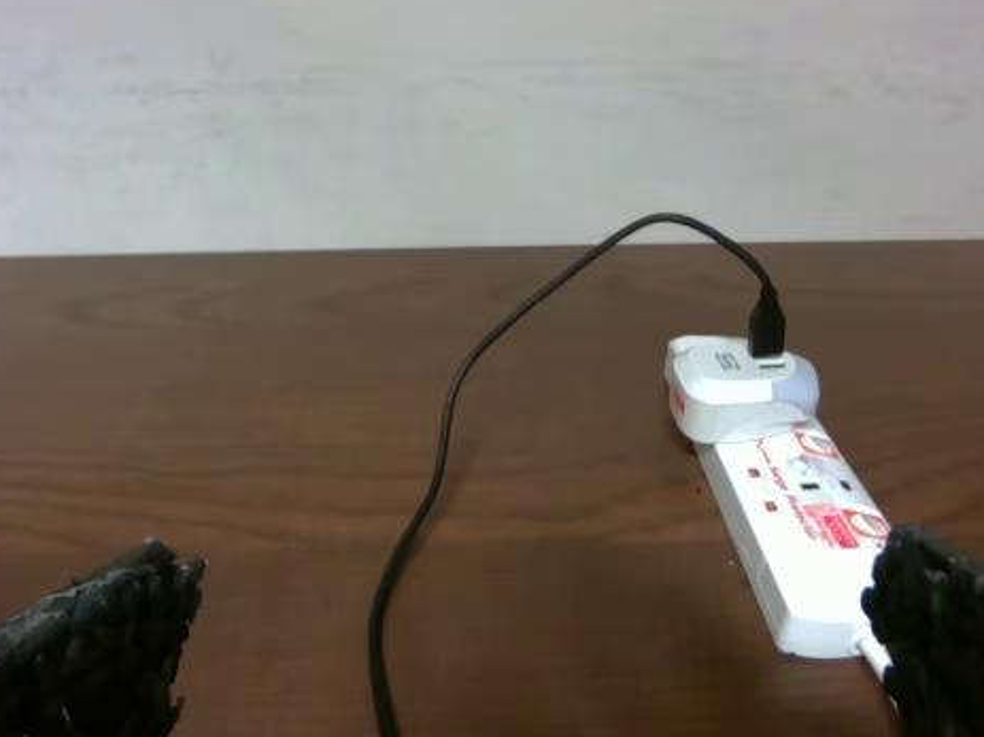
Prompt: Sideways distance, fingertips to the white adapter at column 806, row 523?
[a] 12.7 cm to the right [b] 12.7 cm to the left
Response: a

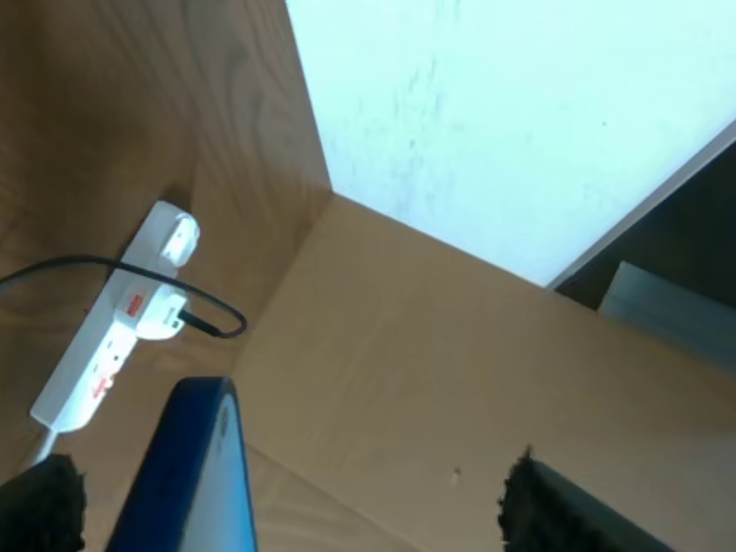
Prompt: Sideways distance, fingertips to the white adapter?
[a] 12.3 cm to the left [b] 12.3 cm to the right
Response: a

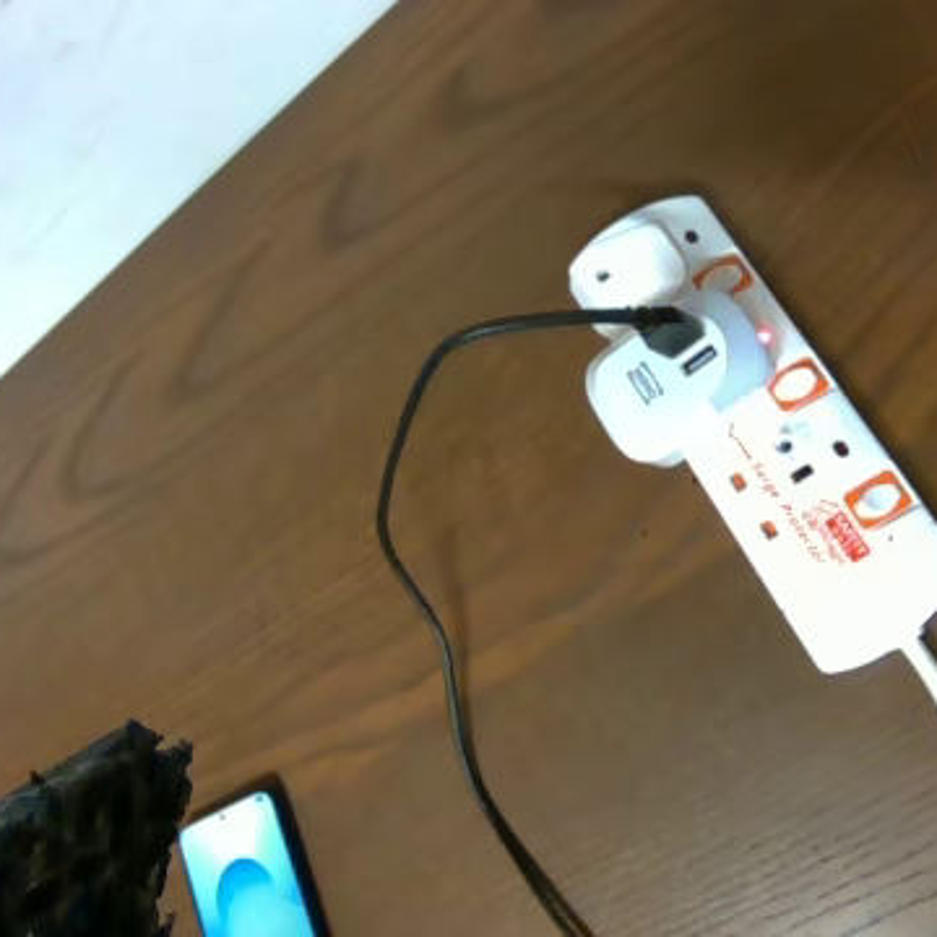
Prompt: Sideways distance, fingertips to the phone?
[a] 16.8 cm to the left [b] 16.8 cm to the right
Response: a

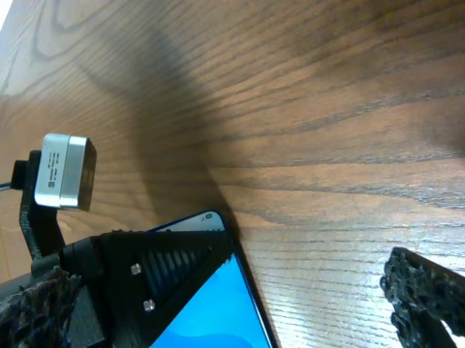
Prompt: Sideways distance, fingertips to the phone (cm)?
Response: 0.4 cm to the right

